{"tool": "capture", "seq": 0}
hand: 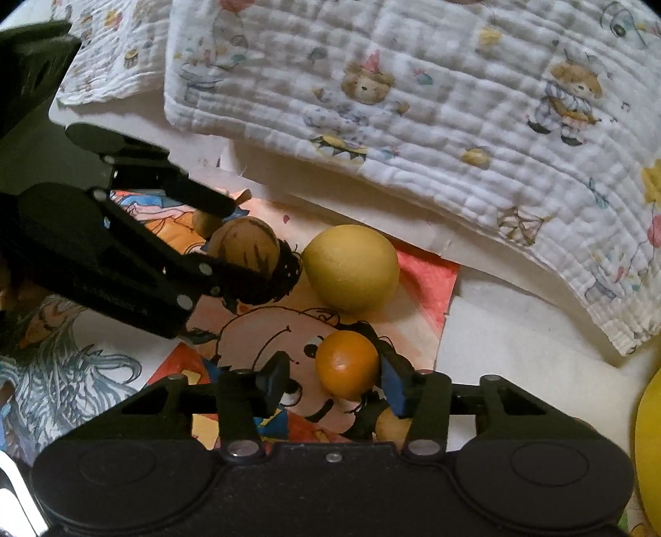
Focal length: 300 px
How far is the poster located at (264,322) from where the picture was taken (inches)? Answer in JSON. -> {"estimate_in": 7.5}
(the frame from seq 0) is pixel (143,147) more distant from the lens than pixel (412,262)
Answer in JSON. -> {"estimate": false}
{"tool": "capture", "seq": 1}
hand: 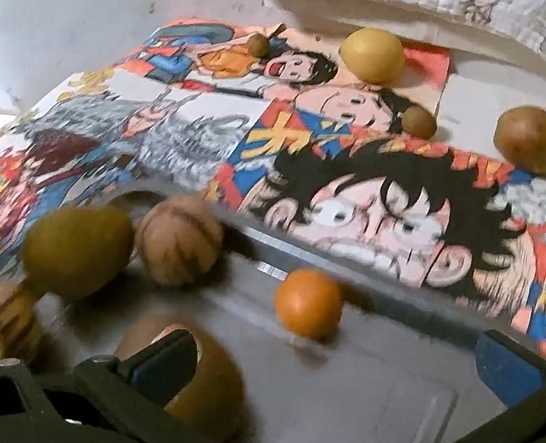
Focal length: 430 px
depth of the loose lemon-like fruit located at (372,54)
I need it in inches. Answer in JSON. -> {"estimate_in": 15.1}
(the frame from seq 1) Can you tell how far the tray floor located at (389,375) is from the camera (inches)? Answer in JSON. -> {"estimate_in": 7.9}
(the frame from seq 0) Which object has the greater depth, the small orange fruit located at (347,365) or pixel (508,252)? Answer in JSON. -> {"estimate": "pixel (508,252)"}
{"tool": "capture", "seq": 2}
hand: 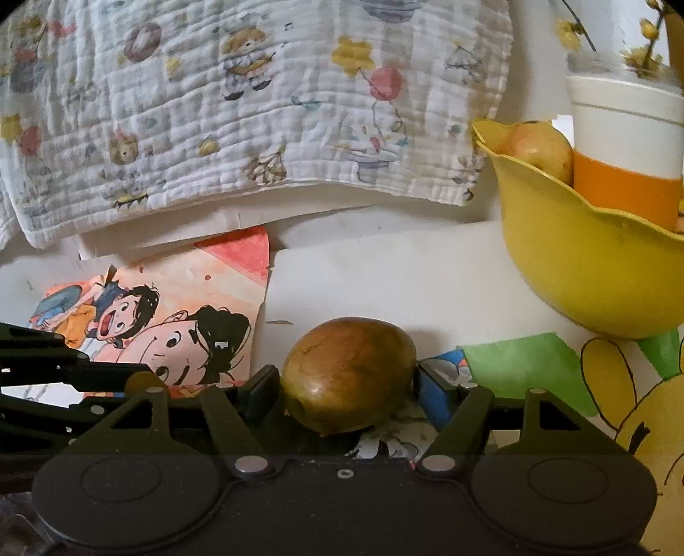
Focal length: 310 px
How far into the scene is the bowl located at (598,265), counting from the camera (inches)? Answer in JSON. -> {"estimate_in": 4.8}
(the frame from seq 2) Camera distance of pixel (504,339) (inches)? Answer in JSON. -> {"estimate_in": 6.9}
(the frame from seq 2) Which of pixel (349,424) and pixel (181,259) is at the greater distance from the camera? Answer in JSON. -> {"estimate": "pixel (181,259)"}
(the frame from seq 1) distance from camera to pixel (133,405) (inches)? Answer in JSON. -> {"estimate_in": 2.7}
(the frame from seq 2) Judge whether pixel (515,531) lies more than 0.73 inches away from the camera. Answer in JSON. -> {"estimate": true}
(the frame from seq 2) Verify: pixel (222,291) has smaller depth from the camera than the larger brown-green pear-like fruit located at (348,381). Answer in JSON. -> {"estimate": false}
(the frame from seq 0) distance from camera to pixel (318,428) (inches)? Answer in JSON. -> {"estimate_in": 5.7}
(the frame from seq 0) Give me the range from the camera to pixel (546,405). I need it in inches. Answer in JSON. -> {"estimate_in": 2.6}
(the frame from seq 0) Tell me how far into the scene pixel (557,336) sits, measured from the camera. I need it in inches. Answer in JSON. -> {"estimate_in": 8.3}
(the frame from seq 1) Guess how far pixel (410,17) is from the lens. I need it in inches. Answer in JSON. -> {"estimate_in": 15.4}
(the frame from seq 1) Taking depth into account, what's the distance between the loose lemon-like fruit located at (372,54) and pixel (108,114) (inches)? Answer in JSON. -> {"estimate_in": 10.1}
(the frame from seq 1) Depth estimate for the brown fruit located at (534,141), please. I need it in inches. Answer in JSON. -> {"estimate_in": 10.9}
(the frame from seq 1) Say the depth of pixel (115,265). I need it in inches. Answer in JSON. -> {"estimate_in": 9.5}
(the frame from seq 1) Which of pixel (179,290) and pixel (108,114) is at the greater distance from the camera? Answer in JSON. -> {"estimate": "pixel (108,114)"}
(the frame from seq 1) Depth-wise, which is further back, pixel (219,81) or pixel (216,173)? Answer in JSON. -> {"estimate": "pixel (219,81)"}
